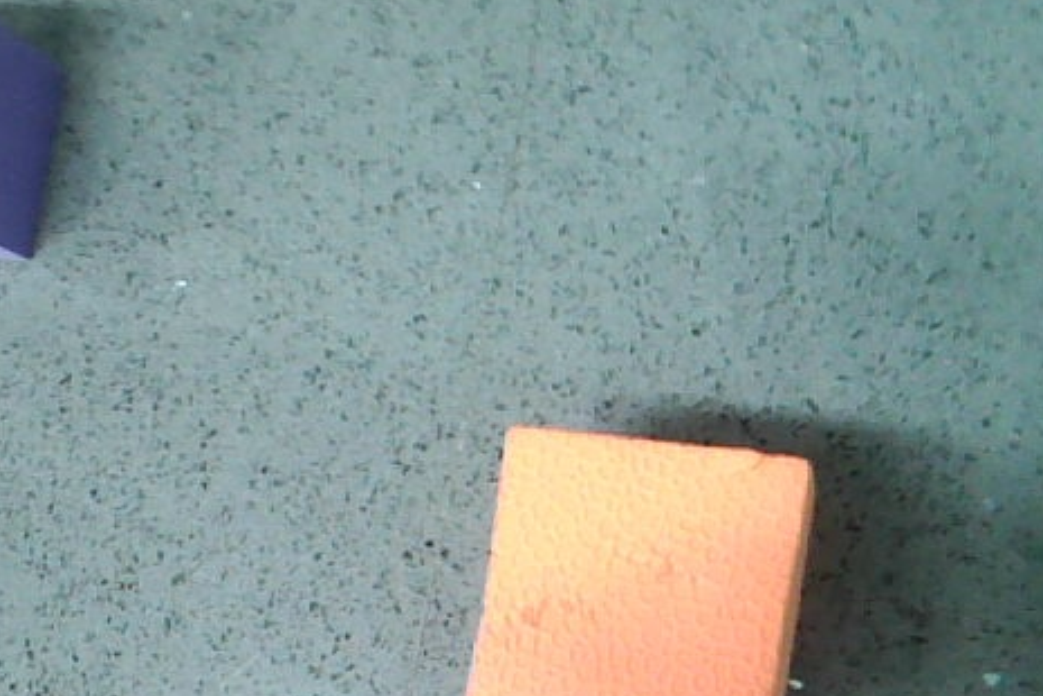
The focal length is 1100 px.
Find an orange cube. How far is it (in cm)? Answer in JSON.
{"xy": [647, 557], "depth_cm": 21.3}
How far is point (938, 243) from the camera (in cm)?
26.3
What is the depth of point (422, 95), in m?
0.309
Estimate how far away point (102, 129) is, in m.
0.337
